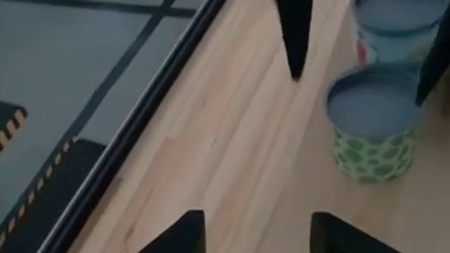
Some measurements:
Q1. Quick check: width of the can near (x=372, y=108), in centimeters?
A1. 5.2 centimeters

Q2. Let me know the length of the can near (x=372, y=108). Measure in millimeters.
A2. 82 millimeters

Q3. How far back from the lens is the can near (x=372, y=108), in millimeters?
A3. 290 millimeters

